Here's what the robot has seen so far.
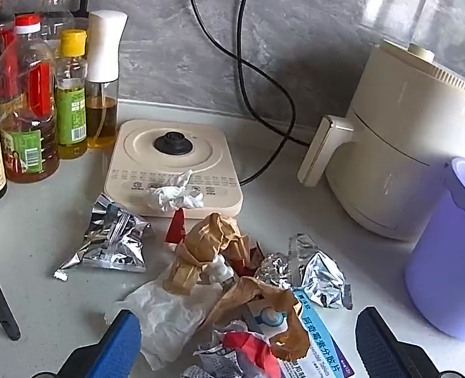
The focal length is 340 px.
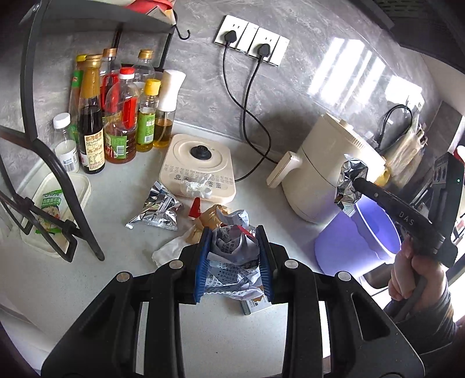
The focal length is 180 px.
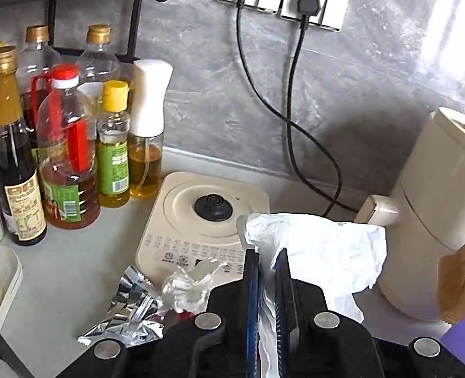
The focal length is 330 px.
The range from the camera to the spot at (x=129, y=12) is 40.9cm.
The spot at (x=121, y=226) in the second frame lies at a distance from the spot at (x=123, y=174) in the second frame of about 13.1cm.
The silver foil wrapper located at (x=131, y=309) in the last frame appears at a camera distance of 29.6cm.
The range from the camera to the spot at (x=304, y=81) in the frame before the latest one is 40.5cm.
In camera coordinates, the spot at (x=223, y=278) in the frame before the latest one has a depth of 9.6cm.
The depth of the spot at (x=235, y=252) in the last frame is 40.3cm.
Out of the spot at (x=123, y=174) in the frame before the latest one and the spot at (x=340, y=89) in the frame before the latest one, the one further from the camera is the spot at (x=340, y=89) in the frame before the latest one.
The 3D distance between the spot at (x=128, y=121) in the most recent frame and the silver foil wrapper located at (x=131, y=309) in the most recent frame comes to 23.9cm.
